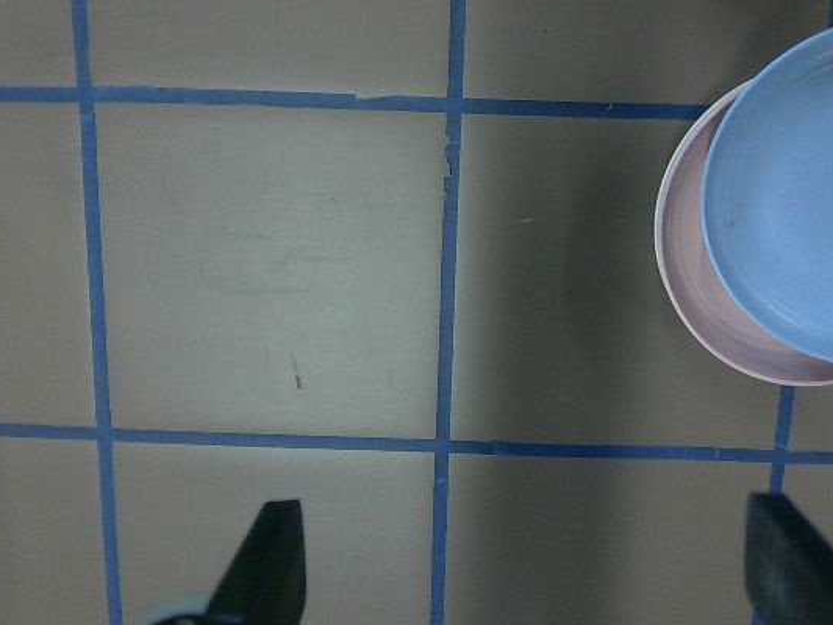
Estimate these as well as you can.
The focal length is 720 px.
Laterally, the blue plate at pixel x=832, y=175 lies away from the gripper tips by 8.9 in to the right.
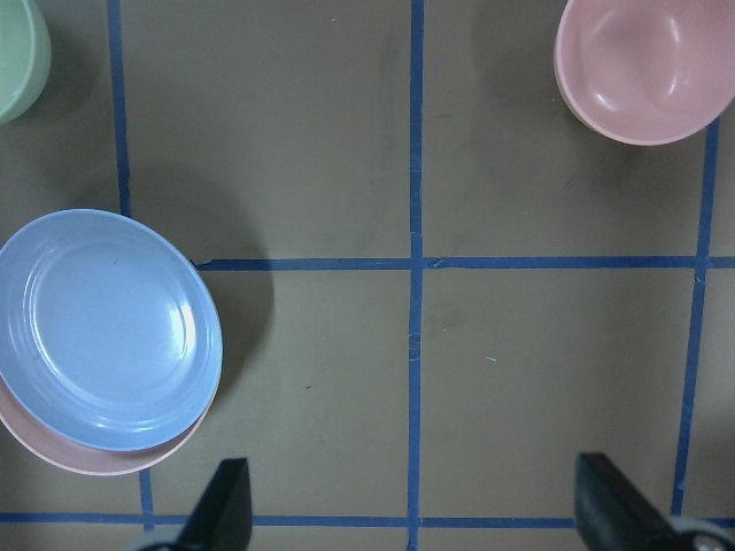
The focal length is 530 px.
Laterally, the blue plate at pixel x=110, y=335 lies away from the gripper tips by 9.3 in to the left.
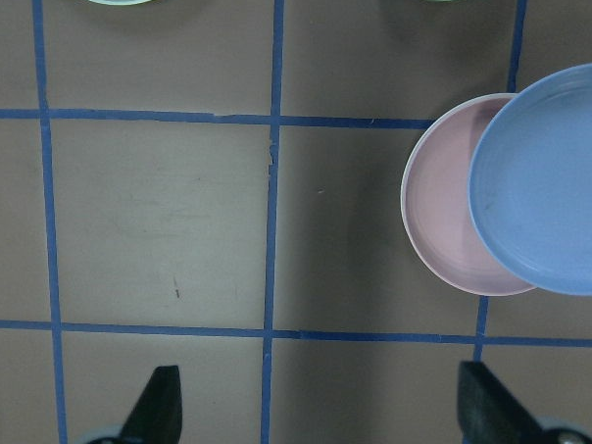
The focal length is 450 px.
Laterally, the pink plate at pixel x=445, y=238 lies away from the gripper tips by 6.5 in to the right.
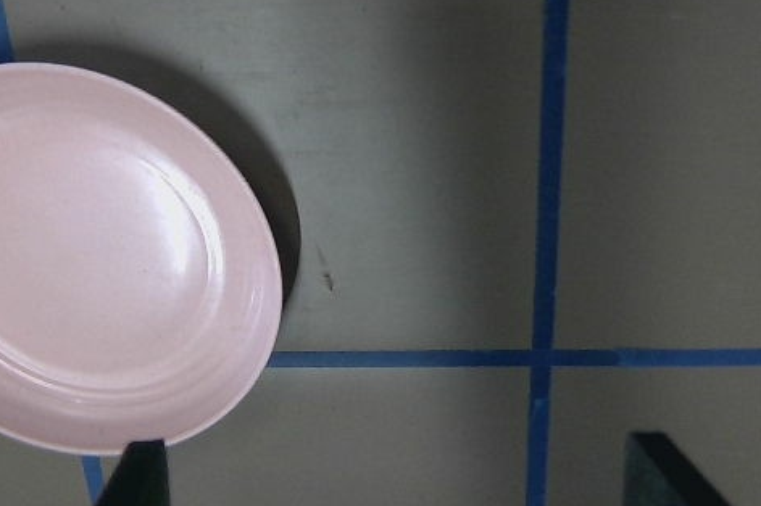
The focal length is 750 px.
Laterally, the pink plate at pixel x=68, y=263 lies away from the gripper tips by 5.4 in to the left.
